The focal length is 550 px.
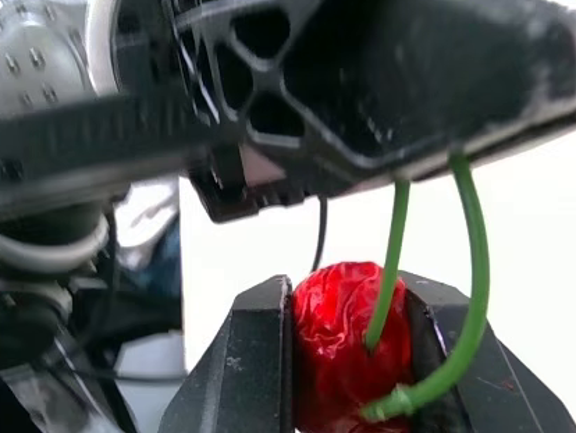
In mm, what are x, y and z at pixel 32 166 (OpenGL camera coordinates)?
(-44, 9, -95)

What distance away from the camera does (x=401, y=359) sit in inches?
2.97

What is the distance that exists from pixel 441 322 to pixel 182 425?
3.4 centimetres

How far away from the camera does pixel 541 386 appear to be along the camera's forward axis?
0.210 ft

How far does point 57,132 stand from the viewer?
0.095 m

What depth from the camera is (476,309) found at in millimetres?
65

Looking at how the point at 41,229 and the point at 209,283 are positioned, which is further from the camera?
the point at 209,283

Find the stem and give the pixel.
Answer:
(391, 254)

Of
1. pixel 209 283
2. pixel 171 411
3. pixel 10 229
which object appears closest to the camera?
pixel 171 411

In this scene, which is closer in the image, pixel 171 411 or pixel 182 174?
pixel 171 411

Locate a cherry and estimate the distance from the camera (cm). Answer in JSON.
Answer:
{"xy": [341, 351], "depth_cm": 7.4}

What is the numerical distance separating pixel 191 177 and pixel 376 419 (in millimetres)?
54

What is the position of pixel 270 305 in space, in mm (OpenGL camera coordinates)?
(-2, -13, -76)

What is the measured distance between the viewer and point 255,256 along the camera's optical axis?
393 mm

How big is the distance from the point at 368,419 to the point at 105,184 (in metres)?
0.060

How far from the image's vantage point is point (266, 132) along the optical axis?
0.247ft

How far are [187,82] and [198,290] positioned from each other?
314 millimetres

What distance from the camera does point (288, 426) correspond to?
0.059 metres

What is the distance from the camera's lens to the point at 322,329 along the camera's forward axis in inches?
2.98
